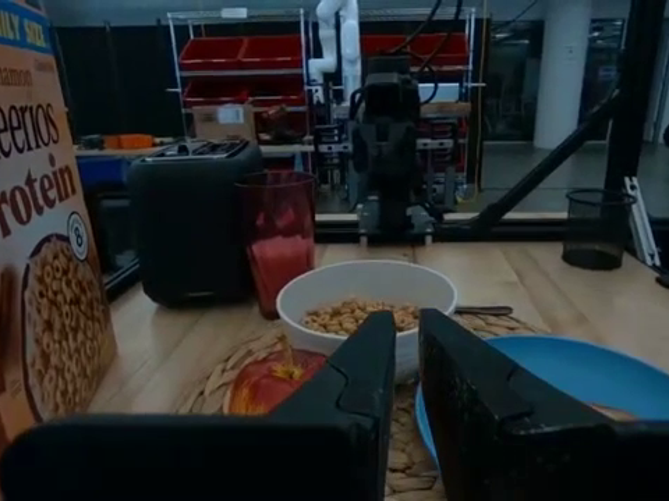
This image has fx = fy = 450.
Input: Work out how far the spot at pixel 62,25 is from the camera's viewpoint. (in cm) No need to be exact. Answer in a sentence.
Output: The distance between the lens and the spot at pixel 62,25 is 440 centimetres.
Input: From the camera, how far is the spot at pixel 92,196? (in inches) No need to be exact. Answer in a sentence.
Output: The camera is separated from the spot at pixel 92,196 by 117 inches.
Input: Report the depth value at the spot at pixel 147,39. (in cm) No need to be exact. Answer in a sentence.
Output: The z-distance from the camera to the spot at pixel 147,39 is 439 centimetres.
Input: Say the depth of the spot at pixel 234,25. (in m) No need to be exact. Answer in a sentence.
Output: The range from the camera to the spot at pixel 234,25 is 4.53 metres.
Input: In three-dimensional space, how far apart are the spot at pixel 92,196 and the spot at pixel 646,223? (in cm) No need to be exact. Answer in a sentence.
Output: A straight line from the spot at pixel 92,196 to the spot at pixel 646,223 would be 307 centimetres long.
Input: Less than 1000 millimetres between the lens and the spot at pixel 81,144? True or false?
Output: false
